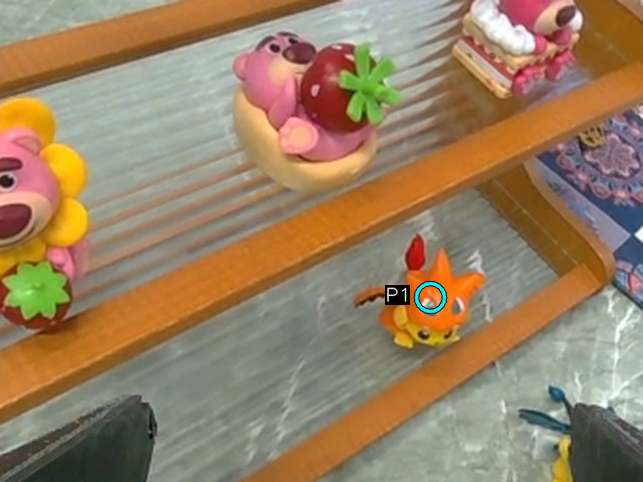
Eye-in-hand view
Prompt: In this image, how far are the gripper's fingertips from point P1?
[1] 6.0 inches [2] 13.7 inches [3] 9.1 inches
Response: [3]

